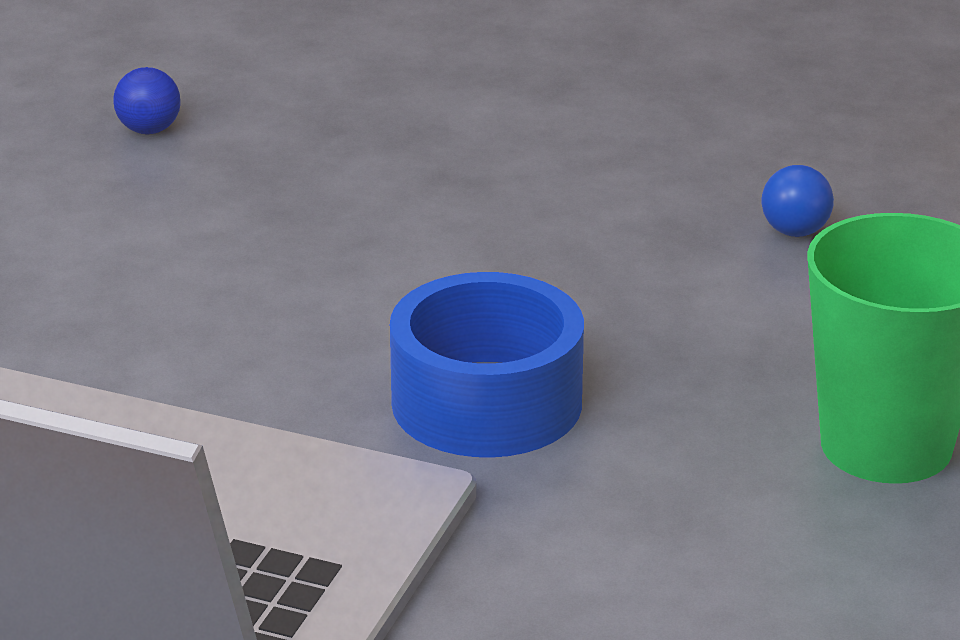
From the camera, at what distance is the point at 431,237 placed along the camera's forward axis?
140.7 centimetres

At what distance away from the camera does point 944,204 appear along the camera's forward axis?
4.719 ft

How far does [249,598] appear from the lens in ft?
3.65

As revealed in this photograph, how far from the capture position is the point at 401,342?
4.018 ft

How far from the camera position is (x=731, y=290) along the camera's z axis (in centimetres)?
135.8

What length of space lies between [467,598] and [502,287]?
0.20m

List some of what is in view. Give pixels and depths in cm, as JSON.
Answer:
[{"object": "ball", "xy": [146, 100], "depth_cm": 148.6}, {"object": "cup", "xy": [887, 350], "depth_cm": 115.7}]

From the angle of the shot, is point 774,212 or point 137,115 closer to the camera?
point 774,212

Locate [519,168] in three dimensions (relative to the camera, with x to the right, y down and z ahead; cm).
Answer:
(2.3, -8.9, 147.5)

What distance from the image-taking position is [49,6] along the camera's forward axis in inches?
65.57

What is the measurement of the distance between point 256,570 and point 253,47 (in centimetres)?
56.3

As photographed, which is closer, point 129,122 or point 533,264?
point 533,264

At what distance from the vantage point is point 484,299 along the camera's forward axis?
127.8 cm

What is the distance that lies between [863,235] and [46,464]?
46.9cm

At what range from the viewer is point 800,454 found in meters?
1.23

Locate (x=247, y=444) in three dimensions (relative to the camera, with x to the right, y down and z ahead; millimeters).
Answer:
(-112, 60, 1214)

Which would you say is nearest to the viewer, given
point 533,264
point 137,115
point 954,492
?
point 954,492

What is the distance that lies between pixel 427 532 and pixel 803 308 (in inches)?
11.46
